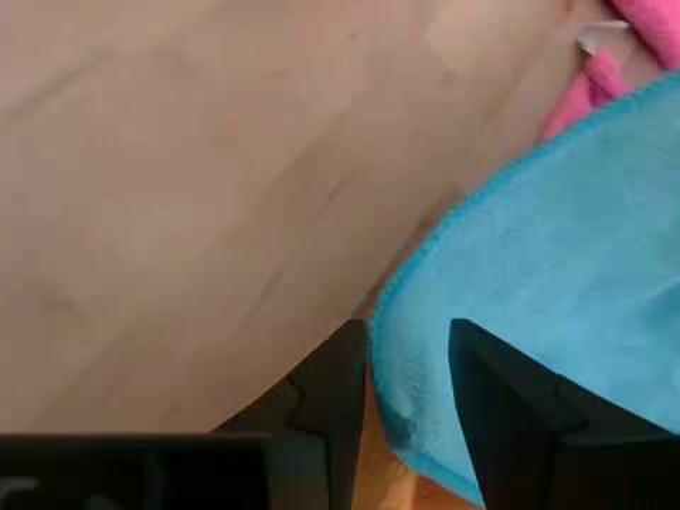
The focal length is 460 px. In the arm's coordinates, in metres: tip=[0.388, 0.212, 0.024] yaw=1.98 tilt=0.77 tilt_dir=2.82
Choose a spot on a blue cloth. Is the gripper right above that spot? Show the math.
Blue cloth: pixel (631, 255)
Spot straight below the gripper: (410, 336)
Error right in the picture ≈ 0.086 m
Error up in the picture ≈ 0.027 m
Picture right, in the arm's axes = (cos(yaw), sin(yaw)) = (cos(1.98), sin(1.98)) = (-0.398, 0.917)
Picture up, in the arm's axes = (-sin(yaw), cos(yaw)) = (-0.917, -0.398)
Move = error right × picture right + error up × picture up = 0.086 × (-0.398, 0.917) + 0.027 × (-0.917, -0.398) = (-0.059, 0.068) m
New position = tip + move = (0.388, 0.212) + (-0.059, 0.068) = (0.329, 0.280) m
Distance to move = √((-0.059)² + 0.068²) = 0.090 m
Lined up (within 0.02 m)? 0.090 ≥ 0.02, so no
